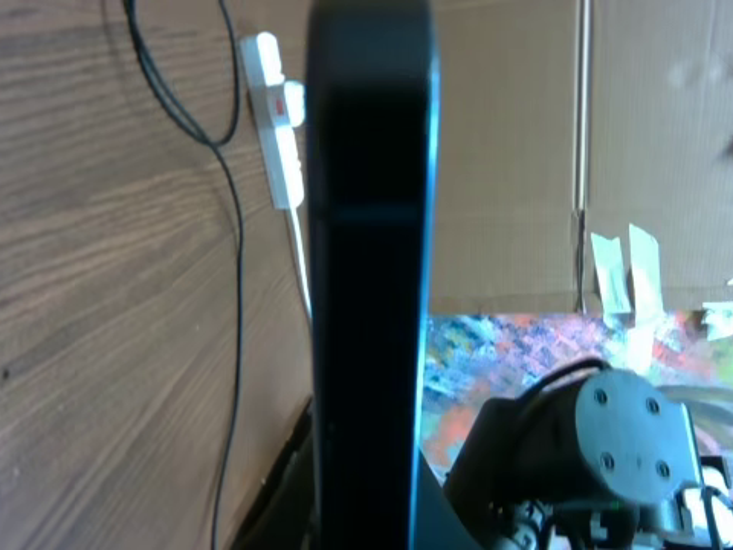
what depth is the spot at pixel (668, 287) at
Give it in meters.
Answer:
0.96 m
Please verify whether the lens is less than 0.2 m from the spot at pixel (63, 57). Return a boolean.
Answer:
false
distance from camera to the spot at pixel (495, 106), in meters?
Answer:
0.89 m
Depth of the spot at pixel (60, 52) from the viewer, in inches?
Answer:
13 in
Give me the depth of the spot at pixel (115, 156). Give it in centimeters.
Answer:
37 cm
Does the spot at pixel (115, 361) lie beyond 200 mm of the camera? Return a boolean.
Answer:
true
